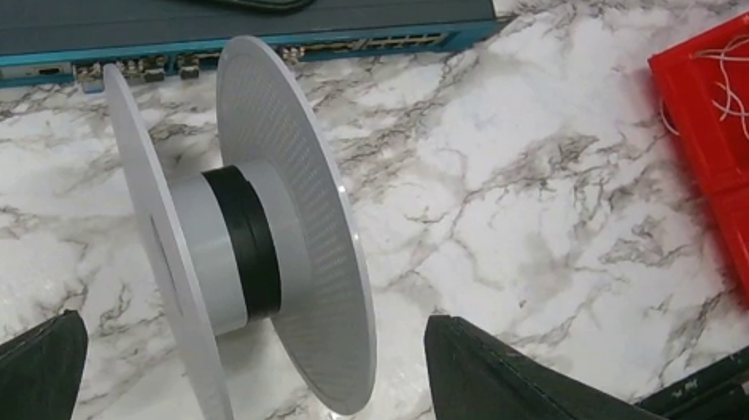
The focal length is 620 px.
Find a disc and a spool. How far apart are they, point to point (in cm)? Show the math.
Disc: pixel (266, 115), depth ≈ 28.3 cm
Spool: pixel (252, 239), depth ≈ 28.4 cm
Difference across the image ≈ 5.7 cm
Depth difference = 28.4 − 28.3 = 0.1 cm
Distance = √(difference across the image² + depth difference²) = √(5.7² + 0.1²) = 5.7 cm
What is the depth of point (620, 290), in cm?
49.6
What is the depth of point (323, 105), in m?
0.452
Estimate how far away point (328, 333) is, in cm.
29.0
